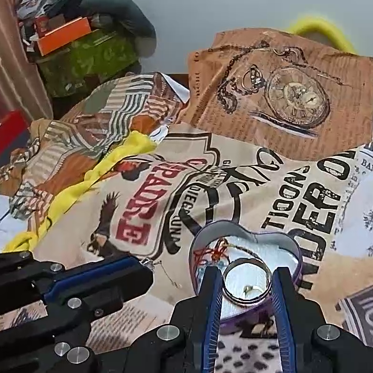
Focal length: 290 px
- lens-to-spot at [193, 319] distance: 8.3 centimeters
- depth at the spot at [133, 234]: 32.1 centimeters
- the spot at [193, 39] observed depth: 143.2 centimeters
